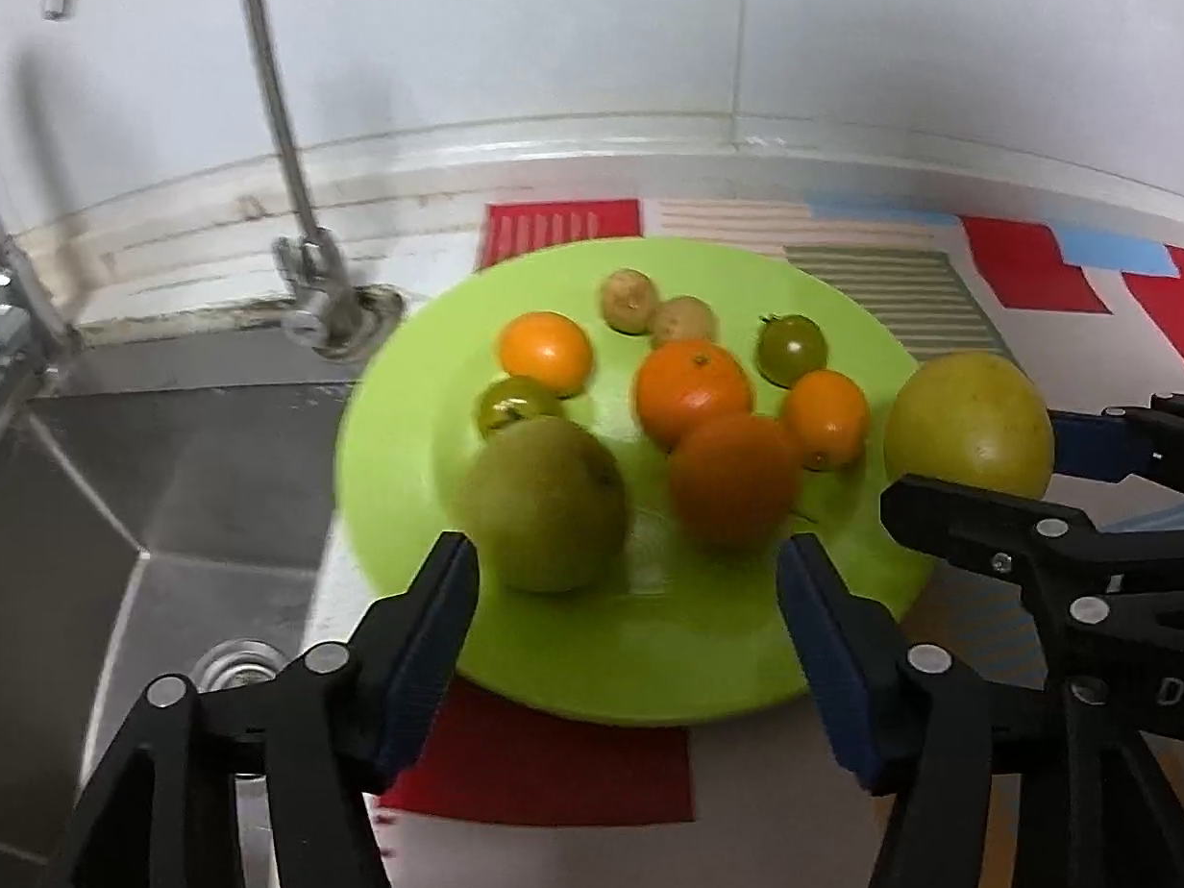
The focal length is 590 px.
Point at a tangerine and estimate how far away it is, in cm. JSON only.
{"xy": [690, 383], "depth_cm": 18.7}
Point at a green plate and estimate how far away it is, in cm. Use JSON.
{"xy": [679, 639], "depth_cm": 15.1}
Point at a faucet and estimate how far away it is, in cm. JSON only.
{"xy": [337, 318], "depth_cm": 27.1}
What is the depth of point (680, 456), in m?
0.16
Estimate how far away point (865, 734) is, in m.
0.07
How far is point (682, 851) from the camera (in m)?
0.12
